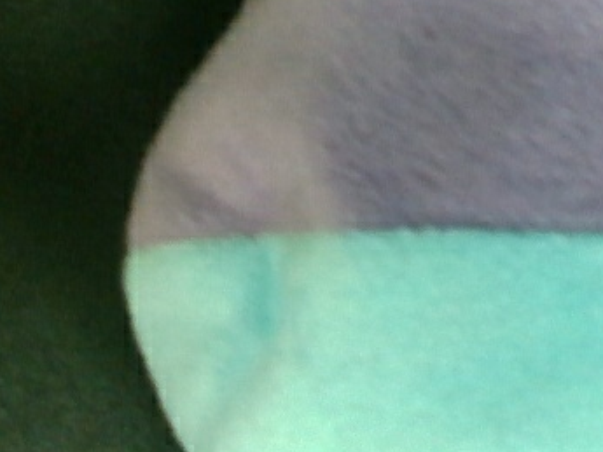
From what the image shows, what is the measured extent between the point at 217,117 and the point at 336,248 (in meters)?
0.025

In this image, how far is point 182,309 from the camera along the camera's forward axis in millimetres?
122

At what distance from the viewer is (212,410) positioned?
0.389 feet

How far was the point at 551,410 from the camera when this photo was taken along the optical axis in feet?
0.298

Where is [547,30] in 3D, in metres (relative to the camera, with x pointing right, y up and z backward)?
(0.022, 0.017, -0.094)

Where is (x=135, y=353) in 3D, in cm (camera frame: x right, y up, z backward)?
(-3.1, -2.4, -20.3)

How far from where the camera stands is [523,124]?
0.092 metres

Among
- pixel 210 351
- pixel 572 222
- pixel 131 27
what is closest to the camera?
pixel 572 222

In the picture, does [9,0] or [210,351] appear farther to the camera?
[9,0]

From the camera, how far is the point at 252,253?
0.113 metres

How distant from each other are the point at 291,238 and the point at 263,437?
0.067 ft

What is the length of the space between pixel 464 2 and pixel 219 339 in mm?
46

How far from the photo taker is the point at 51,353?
20.4 centimetres

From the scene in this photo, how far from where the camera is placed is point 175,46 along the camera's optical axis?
0.665 ft

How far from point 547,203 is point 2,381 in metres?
0.142

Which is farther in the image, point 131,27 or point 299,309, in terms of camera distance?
point 131,27

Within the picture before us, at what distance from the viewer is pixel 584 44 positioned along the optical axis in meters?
0.093

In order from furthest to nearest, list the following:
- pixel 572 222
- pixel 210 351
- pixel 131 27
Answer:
1. pixel 131 27
2. pixel 210 351
3. pixel 572 222

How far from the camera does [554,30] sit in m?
0.093

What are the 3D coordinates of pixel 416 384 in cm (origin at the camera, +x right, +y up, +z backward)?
(1.0, -1.4, -9.4)

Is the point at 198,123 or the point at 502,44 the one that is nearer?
the point at 502,44
